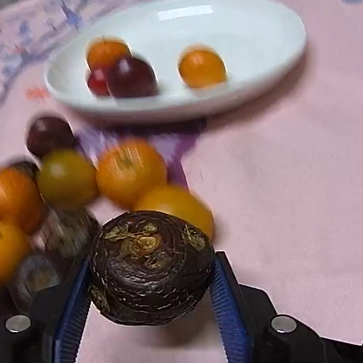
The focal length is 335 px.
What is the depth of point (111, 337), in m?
0.15
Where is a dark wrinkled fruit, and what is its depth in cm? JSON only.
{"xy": [151, 268], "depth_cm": 10.2}
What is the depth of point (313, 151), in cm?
19.9
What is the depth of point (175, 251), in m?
0.11
